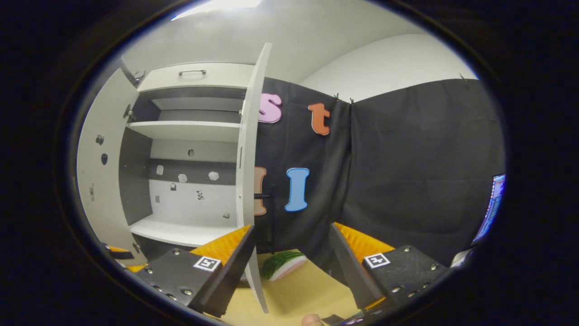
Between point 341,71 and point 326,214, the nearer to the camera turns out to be point 326,214.
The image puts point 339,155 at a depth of 1.028 meters.
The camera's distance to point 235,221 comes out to 0.660 meters.
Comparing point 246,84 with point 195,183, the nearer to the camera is point 246,84.
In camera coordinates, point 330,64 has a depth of 1.465 meters.
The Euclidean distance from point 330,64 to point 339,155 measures 1.565 meters.
